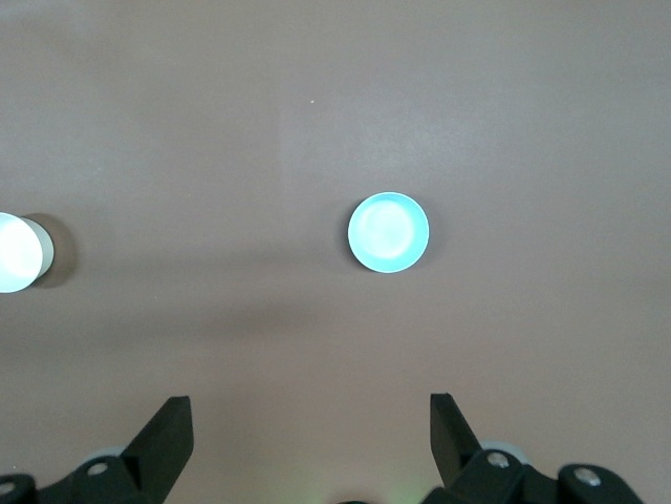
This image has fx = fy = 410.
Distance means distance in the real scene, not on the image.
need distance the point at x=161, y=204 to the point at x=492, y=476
63.8cm
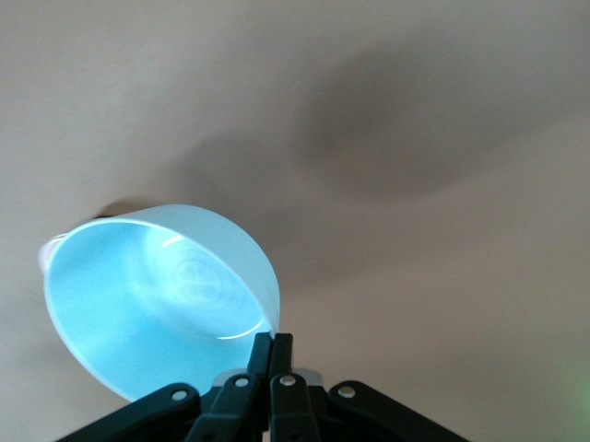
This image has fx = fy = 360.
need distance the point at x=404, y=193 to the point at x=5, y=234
49.2cm
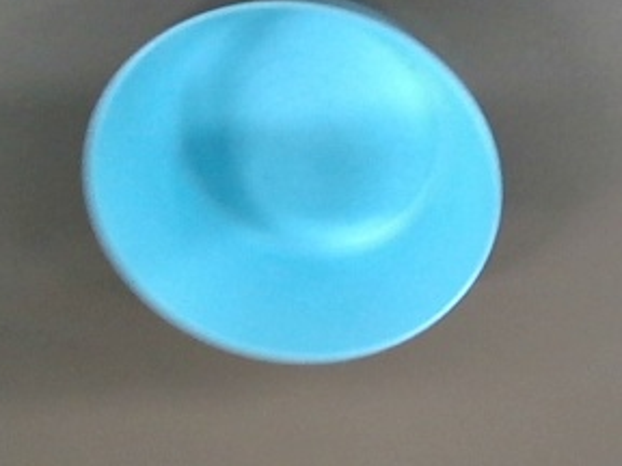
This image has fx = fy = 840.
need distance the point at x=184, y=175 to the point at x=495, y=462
18.6cm
